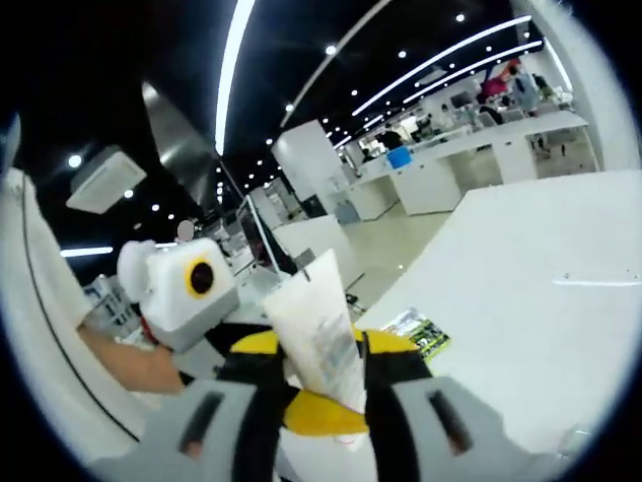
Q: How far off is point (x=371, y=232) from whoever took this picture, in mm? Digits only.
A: 3257
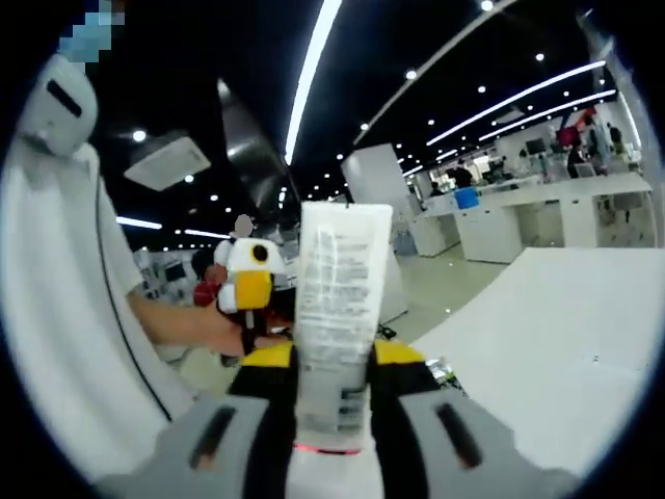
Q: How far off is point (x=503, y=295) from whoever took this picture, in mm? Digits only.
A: 509
